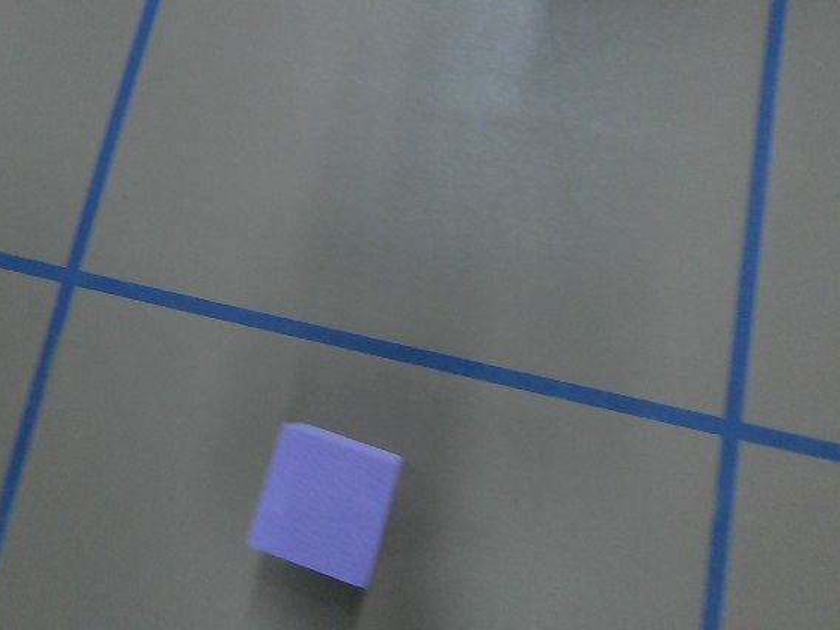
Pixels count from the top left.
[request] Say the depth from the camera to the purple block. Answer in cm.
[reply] approximately 33.4 centimetres
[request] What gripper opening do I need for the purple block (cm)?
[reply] approximately 6.1 centimetres
